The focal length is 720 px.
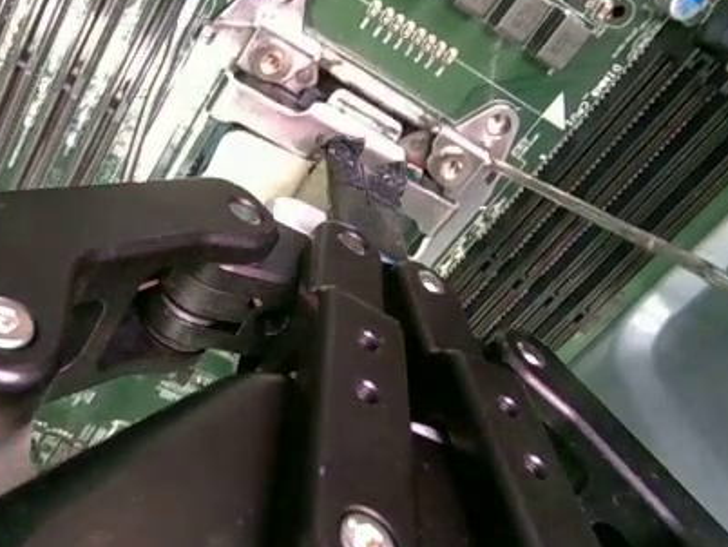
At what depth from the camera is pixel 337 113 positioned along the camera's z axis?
0.152 meters

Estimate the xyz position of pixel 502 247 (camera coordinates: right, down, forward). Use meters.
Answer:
(0.033, -0.006, 0.178)

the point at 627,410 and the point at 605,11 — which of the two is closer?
the point at 605,11

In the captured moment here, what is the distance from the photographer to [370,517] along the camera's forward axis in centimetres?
6.7

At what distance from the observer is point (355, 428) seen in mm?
77

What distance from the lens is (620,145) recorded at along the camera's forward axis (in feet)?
0.546

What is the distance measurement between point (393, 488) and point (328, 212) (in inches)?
2.92

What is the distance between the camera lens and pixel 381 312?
0.103 metres

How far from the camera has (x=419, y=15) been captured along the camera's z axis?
14.8 centimetres

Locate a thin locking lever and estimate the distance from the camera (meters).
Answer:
(618, 230), 0.128 meters

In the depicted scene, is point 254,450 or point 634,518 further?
point 634,518

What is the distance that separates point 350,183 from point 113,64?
0.185ft

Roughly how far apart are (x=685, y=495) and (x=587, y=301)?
0.293 ft

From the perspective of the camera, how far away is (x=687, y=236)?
18.4 centimetres

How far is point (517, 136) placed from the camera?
16.5cm

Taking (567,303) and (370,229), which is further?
(567,303)

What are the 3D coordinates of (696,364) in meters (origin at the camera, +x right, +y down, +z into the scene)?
(0.077, 0.021, 0.176)

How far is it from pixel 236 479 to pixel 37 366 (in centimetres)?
2.2
